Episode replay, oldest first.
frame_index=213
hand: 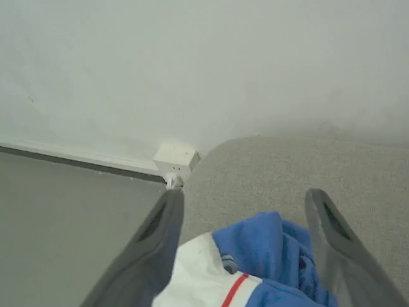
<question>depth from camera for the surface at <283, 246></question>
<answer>Around 24.4 cm.</answer>
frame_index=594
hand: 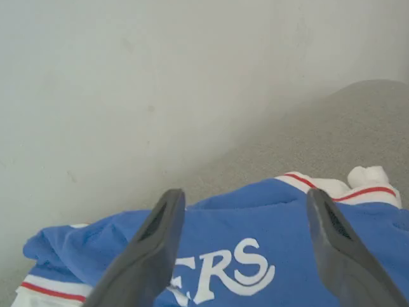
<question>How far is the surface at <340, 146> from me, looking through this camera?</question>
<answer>Somewhere near 38.2 cm.</answer>
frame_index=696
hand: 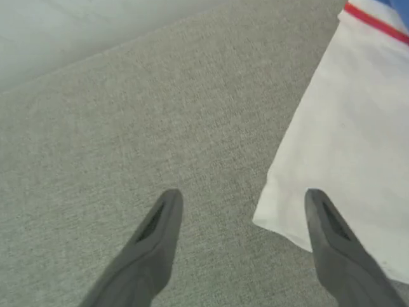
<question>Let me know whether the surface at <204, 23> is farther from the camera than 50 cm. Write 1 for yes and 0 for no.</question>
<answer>0</answer>
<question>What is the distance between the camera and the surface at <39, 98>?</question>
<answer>Looks like 23.1 cm.</answer>
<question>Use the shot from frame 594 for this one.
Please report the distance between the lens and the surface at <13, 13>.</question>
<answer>Estimated at 30.7 cm.</answer>
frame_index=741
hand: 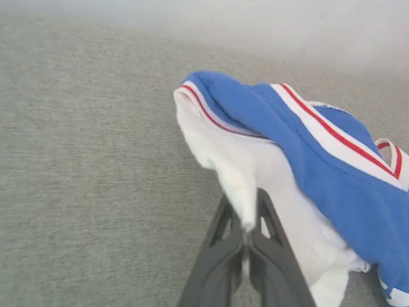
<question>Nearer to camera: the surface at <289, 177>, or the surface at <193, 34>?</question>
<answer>The nearer one is the surface at <289, 177>.</answer>
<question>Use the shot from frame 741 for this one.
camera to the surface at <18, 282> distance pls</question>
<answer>It's 14.5 cm away.</answer>
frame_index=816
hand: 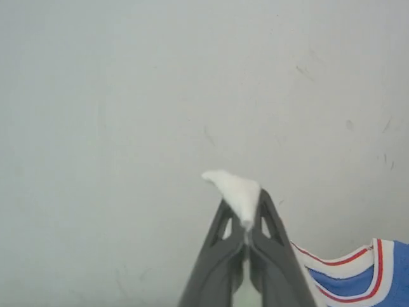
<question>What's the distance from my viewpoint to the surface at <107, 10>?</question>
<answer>Estimated at 34.8 cm.</answer>
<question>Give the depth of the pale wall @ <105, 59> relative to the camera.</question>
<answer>I'd say 36.8 cm.</answer>
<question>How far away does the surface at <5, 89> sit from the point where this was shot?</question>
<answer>Estimated at 37.5 cm.</answer>
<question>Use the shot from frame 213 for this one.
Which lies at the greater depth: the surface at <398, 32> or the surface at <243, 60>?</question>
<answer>I think the surface at <243, 60>.</answer>
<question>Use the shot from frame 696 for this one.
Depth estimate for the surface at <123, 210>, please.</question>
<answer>17.4 cm or so.</answer>
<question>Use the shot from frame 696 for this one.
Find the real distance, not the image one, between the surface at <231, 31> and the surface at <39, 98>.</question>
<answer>Roughly 13.8 cm.</answer>
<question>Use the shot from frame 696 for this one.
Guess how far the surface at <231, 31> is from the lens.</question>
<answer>Maybe 21.3 cm.</answer>
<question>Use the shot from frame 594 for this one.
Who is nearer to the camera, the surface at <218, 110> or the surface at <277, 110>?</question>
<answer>Looks like the surface at <218, 110>.</answer>
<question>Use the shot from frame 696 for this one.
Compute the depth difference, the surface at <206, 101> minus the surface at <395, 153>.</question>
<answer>It's 4.6 cm deeper.</answer>
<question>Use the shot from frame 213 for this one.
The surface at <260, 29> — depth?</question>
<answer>Roughly 42.0 cm from the viewpoint.</answer>
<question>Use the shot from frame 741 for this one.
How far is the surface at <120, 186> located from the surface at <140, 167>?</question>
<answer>That's roughly 1.7 cm.</answer>
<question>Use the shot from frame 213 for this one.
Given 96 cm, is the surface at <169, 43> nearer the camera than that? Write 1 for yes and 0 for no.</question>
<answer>1</answer>
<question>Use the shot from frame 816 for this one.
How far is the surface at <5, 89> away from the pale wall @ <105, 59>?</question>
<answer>Just about 11.2 cm.</answer>
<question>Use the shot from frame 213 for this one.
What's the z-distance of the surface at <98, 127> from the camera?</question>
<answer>That's 84.0 cm.</answer>
